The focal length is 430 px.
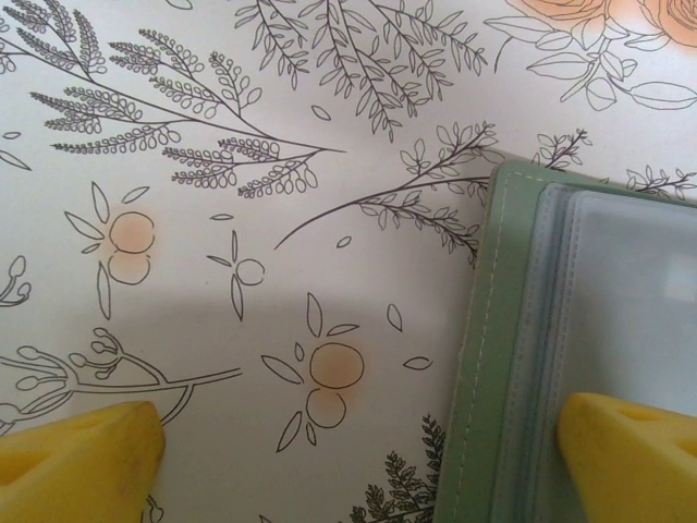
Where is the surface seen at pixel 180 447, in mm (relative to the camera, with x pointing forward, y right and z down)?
(96, -39, 42)

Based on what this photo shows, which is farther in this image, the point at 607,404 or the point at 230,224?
the point at 230,224

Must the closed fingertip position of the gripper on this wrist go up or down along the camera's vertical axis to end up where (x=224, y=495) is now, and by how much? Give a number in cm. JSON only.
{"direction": "down", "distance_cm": 1.8}

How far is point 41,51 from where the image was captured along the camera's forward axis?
0.104m

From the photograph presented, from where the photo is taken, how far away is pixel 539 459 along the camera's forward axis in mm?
96

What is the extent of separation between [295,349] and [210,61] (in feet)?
0.248

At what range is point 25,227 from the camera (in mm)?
99

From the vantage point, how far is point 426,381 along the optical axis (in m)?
0.102

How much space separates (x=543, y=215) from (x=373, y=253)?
1.63 inches

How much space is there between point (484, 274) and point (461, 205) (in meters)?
0.019

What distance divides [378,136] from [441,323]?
50 mm

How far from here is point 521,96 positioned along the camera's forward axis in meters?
0.114

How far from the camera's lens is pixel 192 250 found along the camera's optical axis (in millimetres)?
101

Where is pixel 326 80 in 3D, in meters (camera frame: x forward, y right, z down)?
(0.110, -0.007, -0.047)

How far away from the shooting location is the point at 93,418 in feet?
0.267

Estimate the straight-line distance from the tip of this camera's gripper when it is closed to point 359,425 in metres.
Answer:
0.007

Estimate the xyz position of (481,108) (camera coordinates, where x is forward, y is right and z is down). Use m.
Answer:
(0.113, 0.035, -0.041)

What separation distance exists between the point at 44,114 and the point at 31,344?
0.181 feet

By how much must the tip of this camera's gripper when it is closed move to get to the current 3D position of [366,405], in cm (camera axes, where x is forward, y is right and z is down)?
(0.7, 0.2, 0.0)

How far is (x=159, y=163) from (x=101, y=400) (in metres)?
0.057

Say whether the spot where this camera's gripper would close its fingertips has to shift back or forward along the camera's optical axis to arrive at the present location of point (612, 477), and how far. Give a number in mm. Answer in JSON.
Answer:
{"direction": "back", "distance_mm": 18}

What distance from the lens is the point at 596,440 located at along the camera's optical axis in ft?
0.265

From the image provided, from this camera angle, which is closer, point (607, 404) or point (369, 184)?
point (607, 404)

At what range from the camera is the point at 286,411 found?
0.099 meters

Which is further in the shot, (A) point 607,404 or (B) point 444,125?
(B) point 444,125
